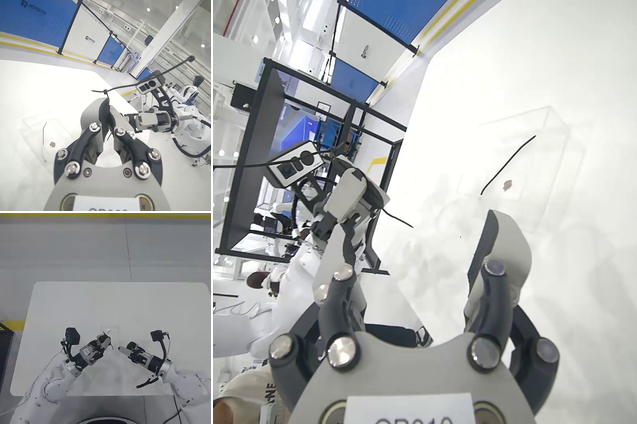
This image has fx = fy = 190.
Q1. I'm trying to figure out if the spot at x=213, y=187 or the spot at x=496, y=236 is closer to the camera. Which?
A1. the spot at x=496, y=236

Q2. The spot at x=465, y=108: less than 16 centimetres from camera?
A2. no

Q3. which of the spot at x=213, y=46 and the spot at x=276, y=17 does the camera see from farther away
A3. the spot at x=276, y=17

Q4. Find the distance between the spot at x=213, y=46 and the spot at x=213, y=187.
A4. 254.0 centimetres

Q5. What's the z-distance of the spot at x=592, y=94 from the camera?
A5. 19.1 centimetres

Q6. From the camera, how far is the spot at x=496, y=227?
A6. 9.5 centimetres

